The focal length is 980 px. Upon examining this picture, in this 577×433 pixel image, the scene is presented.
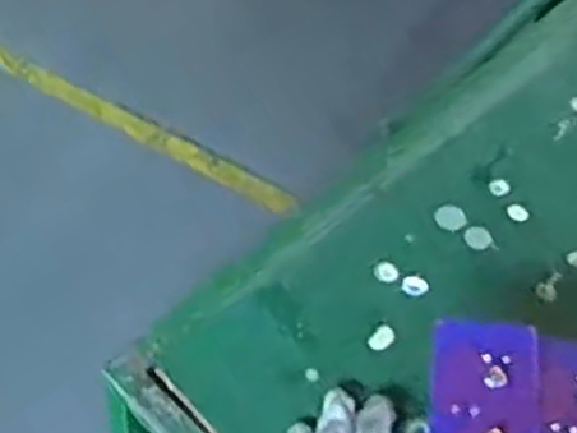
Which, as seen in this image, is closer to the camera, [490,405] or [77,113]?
[490,405]

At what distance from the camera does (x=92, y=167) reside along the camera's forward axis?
1.914 m

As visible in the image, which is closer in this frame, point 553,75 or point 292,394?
point 292,394

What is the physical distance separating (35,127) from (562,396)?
4.894ft

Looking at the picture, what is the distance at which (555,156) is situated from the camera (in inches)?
29.03

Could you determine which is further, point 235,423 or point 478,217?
point 478,217

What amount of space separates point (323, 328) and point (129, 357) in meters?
0.125

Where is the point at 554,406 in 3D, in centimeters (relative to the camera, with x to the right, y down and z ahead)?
(14.1, 10.2, 56.6)

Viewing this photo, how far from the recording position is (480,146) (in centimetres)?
72.9

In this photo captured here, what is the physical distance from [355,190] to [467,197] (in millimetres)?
77

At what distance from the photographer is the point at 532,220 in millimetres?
701

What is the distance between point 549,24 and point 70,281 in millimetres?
1287

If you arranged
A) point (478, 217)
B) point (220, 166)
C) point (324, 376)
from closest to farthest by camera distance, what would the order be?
point (324, 376) → point (478, 217) → point (220, 166)

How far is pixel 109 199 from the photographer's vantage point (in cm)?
192.5

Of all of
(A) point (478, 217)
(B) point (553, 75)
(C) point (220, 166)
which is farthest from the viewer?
(C) point (220, 166)

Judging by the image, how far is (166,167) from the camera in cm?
194.4

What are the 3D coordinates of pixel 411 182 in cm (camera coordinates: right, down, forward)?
(8.3, -2.4, 70.4)

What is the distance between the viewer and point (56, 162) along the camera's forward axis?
1899 mm

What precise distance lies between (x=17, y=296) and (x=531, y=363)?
4.728 feet

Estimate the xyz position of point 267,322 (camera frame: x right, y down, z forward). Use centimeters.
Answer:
(-1.4, 6.7, 63.0)

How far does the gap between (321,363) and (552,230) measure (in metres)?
0.192

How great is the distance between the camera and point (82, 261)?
74.94 inches

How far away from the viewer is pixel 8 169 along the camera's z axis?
1.871 meters
